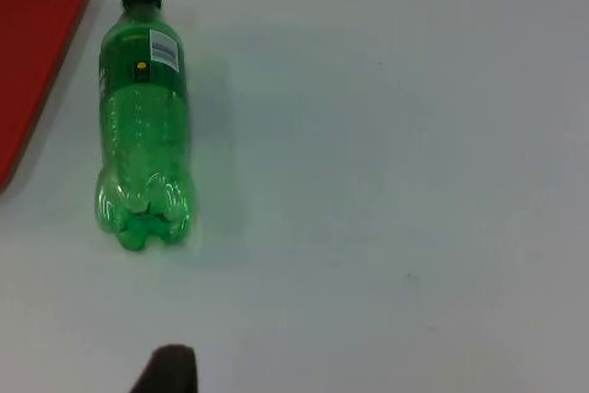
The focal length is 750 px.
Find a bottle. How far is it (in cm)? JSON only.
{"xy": [145, 195], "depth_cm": 46.4}
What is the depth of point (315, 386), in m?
0.411
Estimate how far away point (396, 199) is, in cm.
49.3
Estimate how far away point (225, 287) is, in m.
0.454
